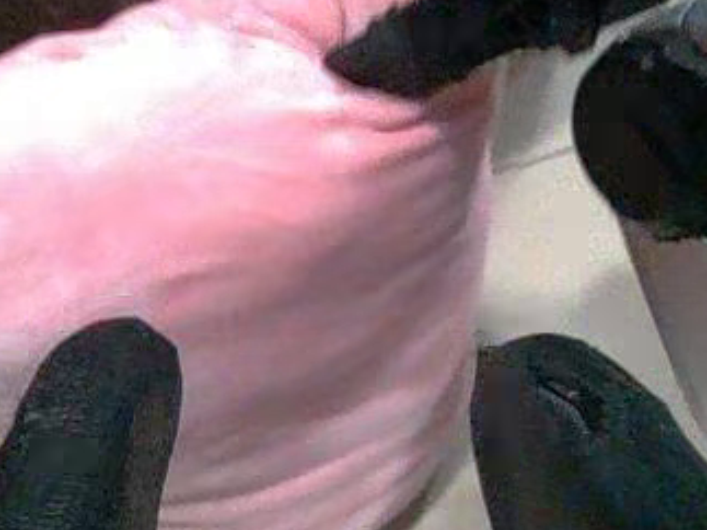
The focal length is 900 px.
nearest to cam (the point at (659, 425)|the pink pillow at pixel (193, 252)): the point at (659, 425)
